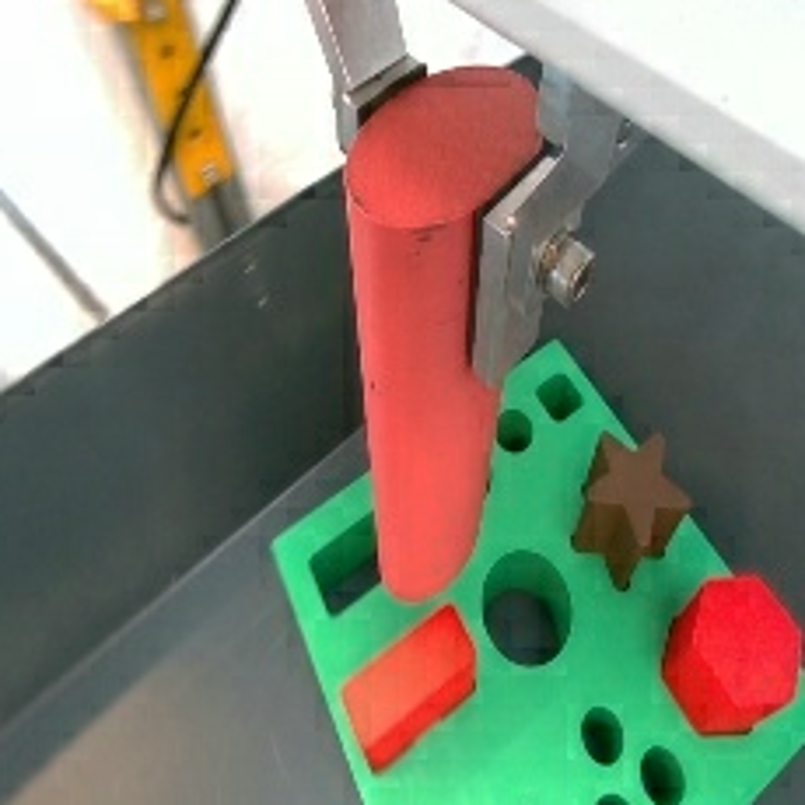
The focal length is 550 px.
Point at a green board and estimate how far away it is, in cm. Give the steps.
Location: (586, 726)
Endpoints: (360, 790), (704, 536)
Apparent span = sqrt((704 - 360)^2 + (790 - 536)^2) = 428 px
Real span: about 22.9 cm
Depth = focal length * real span / apparent span = 550 * 22.9 / 428 = 29.4 cm
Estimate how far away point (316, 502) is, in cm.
41.1
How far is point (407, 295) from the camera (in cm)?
12.3
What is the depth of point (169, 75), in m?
0.314
